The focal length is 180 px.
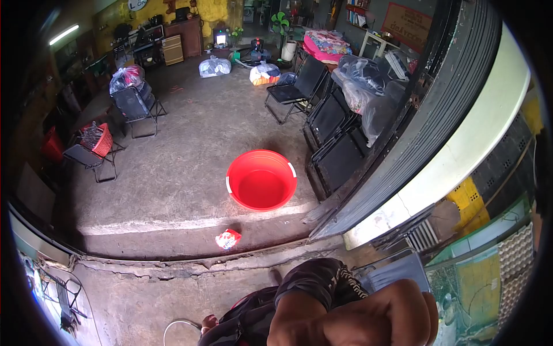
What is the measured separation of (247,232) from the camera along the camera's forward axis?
136.5 cm

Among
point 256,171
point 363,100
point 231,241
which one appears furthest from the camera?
point 256,171

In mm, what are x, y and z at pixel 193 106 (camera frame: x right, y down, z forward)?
(-1058, -842, 1908)

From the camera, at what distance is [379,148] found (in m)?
0.506

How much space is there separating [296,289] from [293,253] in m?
1.240

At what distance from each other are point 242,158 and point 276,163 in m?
0.278

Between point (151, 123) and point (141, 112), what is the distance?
0.650 ft

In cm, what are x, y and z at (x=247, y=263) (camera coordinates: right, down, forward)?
(-24.4, 70.0, 124.6)

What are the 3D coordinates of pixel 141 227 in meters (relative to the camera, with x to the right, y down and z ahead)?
(-1.219, 0.476, 1.173)

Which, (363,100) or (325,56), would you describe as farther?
(325,56)

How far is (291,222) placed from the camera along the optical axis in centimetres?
147.4

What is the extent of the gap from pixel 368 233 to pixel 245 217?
37.55 inches

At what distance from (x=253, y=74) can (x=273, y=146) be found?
1261 mm

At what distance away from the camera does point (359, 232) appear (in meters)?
1.200

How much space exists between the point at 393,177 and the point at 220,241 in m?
1.212

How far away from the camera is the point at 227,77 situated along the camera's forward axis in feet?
7.770

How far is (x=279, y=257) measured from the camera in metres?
1.289

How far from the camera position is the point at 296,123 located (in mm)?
1909

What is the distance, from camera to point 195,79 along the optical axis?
7.764 ft

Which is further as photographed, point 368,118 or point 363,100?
point 363,100

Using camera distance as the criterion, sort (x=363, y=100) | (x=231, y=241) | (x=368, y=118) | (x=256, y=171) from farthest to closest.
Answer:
(x=256, y=171), (x=231, y=241), (x=363, y=100), (x=368, y=118)

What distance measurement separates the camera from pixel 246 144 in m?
1.674

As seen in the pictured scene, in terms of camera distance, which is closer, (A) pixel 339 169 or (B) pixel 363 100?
(B) pixel 363 100
